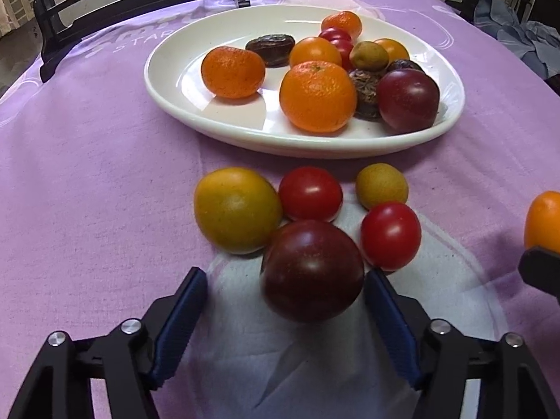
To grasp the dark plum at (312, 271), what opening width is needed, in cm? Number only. 3.7
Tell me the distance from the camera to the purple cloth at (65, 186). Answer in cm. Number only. 15.1
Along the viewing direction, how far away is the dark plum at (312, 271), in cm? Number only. 8.9
